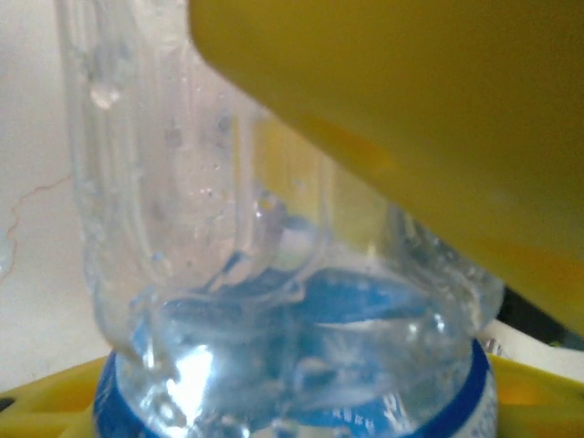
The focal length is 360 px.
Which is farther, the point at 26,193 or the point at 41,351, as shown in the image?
the point at 26,193

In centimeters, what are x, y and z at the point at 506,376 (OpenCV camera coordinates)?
(4.1, 3.0, 6.8)

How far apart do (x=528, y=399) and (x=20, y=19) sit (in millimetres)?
459

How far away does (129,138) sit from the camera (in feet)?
0.75

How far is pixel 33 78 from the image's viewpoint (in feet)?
1.03

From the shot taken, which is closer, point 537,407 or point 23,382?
point 537,407

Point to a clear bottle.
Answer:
(301,347)

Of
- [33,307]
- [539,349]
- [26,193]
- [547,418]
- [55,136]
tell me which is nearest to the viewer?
[547,418]

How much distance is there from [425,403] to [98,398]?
6.5 centimetres

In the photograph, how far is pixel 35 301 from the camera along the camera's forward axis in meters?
0.24

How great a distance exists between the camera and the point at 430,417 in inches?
2.75

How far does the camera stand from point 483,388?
0.07 m

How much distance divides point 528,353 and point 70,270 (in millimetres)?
701

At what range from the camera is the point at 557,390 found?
62 mm

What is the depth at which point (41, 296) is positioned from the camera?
0.24 metres

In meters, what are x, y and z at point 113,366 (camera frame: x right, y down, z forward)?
(-0.037, 0.031, 0.074)

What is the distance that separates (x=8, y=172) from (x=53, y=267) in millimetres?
82

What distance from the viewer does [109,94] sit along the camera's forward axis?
0.23 m
